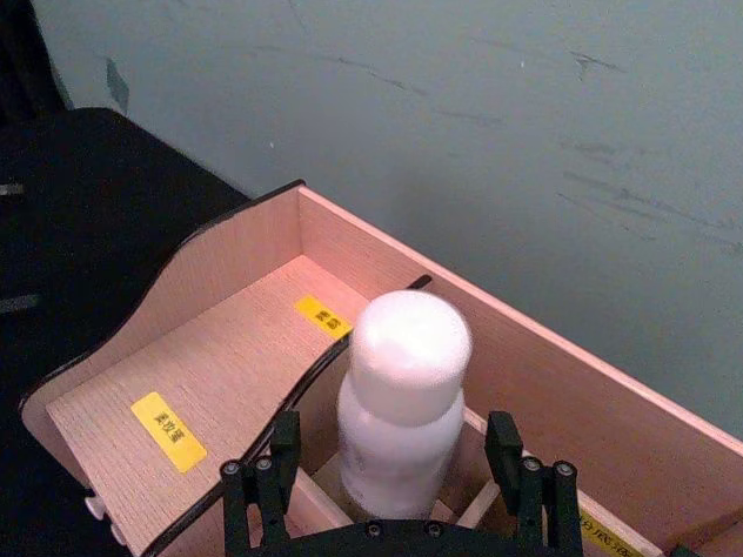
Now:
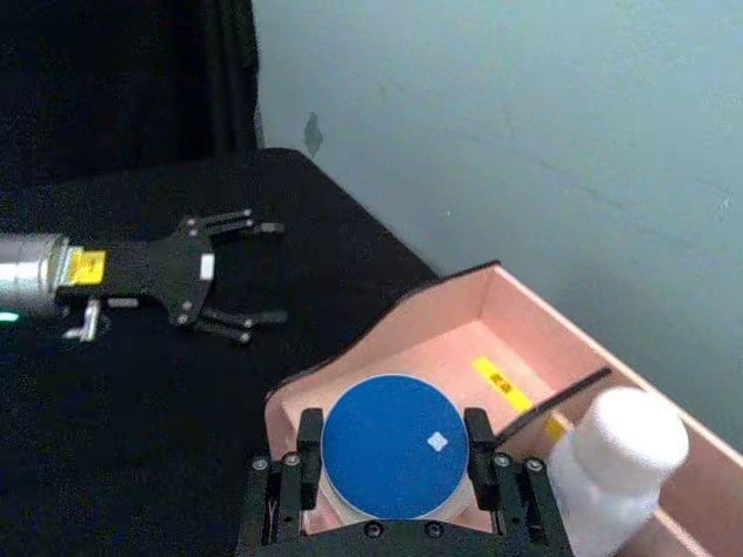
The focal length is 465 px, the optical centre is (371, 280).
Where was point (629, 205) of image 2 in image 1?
[435, 89]
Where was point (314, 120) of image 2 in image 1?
[112, 66]
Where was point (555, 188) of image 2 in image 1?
[362, 88]
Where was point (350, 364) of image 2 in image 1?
[137, 340]
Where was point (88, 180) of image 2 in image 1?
out of view
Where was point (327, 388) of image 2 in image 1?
[110, 375]
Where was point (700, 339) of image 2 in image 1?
[529, 225]
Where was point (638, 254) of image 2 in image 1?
[456, 145]
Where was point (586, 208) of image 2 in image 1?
[396, 104]
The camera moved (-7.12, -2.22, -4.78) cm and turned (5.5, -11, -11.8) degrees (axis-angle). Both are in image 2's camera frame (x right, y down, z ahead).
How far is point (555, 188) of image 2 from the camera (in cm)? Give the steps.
In image 1: (362, 88)
Lens distortion: small
With the camera's turn undone = (362, 88) rotated by (-5.5, 11, 11.8) degrees = (485, 146)
Parallax in x = 485 − 555 = -70 px
Pixels from centre = 485 − 371 = 114 px
Depth = (focal length × move right − pixels from centre × move ahead) / parallax = (465 × (-7.12) − 114 × (-4.78)) / (-70) = (-3310.8 − (-544.92)) / (-70) = -2765.88 / (-70) = 39.5 cm
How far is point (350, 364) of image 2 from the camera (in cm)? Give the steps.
In image 1: (137, 340)
Lens distortion: small
With the camera's turn undone = (137, 340) rotated by (-5.5, 11, 11.8) degrees = (227, 342)
Parallax in x = 227 − 350 = -123 px
Pixels from centre = 227 − 371 = -144 px
Depth = (focal length × move right − pixels from centre × move ahead) / parallax = (465 × (-7.12) − (-144) × (-4.78)) / (-123) = (-3310.8 − 688.32) / (-123) = -3999.12 / (-123) = 32.5 cm
